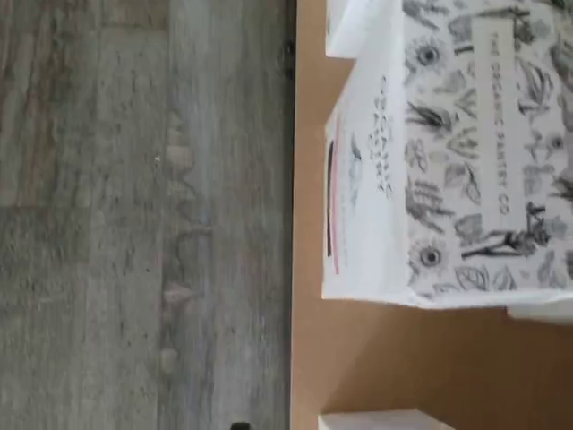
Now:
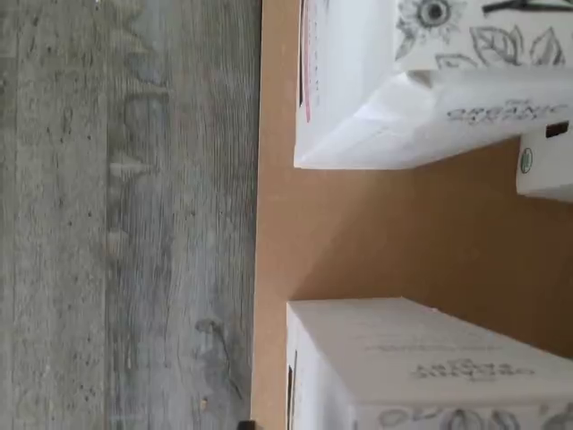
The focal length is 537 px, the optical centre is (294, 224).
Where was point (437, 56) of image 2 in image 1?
[434, 285]
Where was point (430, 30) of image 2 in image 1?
[429, 268]
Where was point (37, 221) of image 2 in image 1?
[101, 342]
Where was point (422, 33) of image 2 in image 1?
[424, 270]
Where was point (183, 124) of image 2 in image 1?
[225, 255]
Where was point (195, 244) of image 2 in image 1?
[234, 358]
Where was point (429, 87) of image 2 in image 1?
[430, 299]
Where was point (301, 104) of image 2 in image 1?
[329, 256]
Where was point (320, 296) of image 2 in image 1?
[346, 409]
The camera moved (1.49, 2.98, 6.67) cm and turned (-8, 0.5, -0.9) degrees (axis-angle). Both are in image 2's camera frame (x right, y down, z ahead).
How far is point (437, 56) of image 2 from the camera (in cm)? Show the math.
In image 1: (434, 285)
Lens distortion: small
Without the rotation = (434, 285) rotated by (8, -0.5, 0.9) degrees = (428, 212)
Disparity in y = 212 − 56 = 156 px
Pixels from centre = 212 − 224 = -12 px
Depth = (focal length × move down − pixels from centre × move ahead) ÷ disparity = (537 × 2.98 − (-12) × 6.67) ÷ 156 = (1600.26 − (-80.04)) ÷ 156 = 1680.3 ÷ 156 = 10.8 cm
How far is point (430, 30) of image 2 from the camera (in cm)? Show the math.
In image 1: (429, 268)
Lens distortion: small
Without the rotation = (429, 268) rotated by (8, -0.5, 0.9) degrees = (424, 195)
Disparity in y = 195 − 30 = 165 px
Pixels from centre = 195 − 224 = -29 px
Depth = (focal length × move down − pixels from centre × move ahead) ÷ disparity = (537 × 2.98 − (-29) × 6.67) ÷ 165 = (1600.26 − (-193.43)) ÷ 165 = 1793.69 ÷ 165 = 10.9 cm
